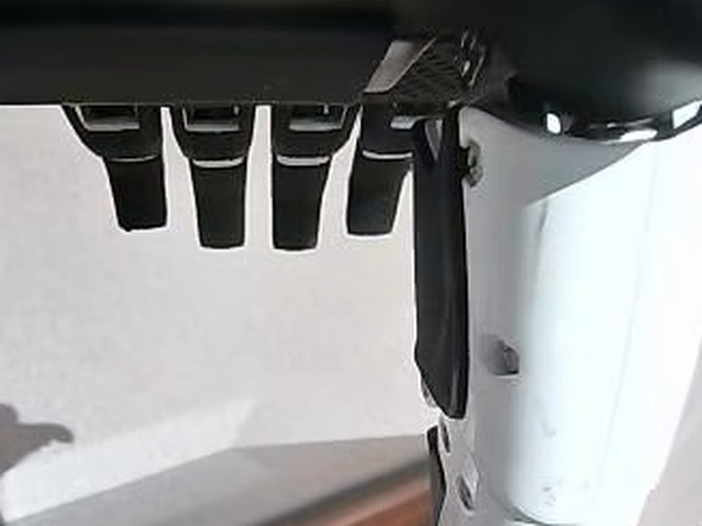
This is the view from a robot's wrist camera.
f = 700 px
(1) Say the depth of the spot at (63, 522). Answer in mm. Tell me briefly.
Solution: About 605mm.
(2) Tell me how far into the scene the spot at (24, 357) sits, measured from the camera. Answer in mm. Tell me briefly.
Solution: About 647mm.
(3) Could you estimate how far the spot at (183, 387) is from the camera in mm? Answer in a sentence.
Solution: The depth is 726mm.
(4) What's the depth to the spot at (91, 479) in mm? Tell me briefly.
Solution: Maybe 637mm.
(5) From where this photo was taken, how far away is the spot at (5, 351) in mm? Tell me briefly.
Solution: About 640mm from the camera.
